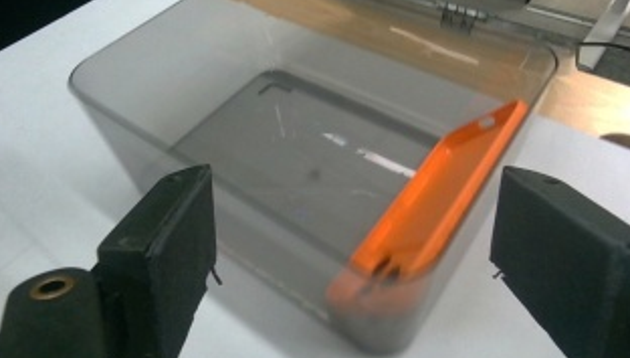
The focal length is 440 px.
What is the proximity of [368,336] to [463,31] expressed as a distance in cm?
18.6

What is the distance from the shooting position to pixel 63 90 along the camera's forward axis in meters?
0.402

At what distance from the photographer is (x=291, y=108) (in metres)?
0.362

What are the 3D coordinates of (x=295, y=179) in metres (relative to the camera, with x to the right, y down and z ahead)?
(-0.014, 0.000, 0.315)

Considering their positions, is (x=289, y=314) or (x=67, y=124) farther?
(x=67, y=124)

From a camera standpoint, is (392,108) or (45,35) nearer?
(392,108)

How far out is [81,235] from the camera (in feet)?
0.985

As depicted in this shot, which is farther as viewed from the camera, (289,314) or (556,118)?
(556,118)

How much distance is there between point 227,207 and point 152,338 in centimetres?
14.3

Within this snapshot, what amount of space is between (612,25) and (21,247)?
1758 mm

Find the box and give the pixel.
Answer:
(148, 122)

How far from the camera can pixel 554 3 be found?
161.4 centimetres

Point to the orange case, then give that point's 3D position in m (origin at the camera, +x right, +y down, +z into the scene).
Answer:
(437, 199), at (0.074, 0.012, 0.267)

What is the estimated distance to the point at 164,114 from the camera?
32.6 centimetres

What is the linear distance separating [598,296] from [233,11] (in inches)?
12.84

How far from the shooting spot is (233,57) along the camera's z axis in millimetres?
363

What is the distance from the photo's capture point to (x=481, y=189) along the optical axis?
0.594 ft

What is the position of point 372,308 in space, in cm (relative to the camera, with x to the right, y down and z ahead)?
(2.4, 5.4, 18.5)

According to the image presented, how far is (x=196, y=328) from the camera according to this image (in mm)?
254
